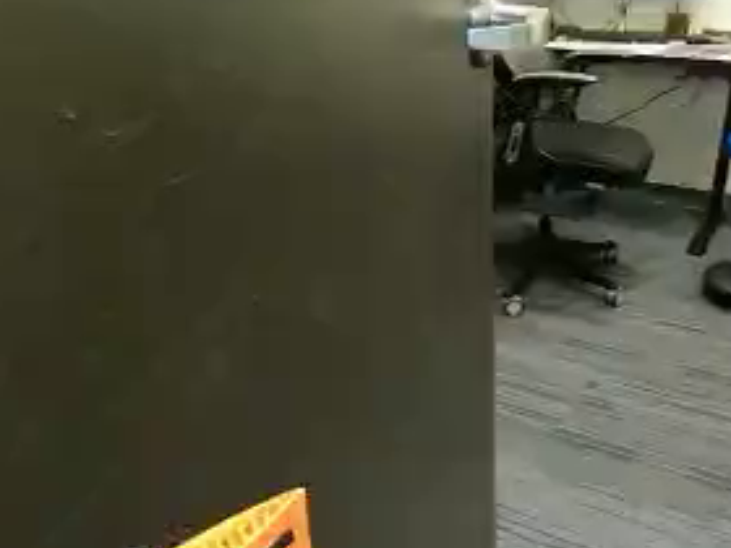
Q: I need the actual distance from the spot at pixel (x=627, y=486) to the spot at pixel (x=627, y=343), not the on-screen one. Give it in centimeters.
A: 67 cm
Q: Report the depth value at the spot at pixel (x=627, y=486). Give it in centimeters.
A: 133 cm
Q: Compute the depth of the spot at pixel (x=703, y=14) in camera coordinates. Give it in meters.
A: 2.62 m
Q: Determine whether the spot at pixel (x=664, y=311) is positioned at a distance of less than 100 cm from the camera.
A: Nope
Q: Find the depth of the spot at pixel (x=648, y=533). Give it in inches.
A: 47 in
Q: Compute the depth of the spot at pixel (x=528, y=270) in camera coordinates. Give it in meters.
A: 2.25 m
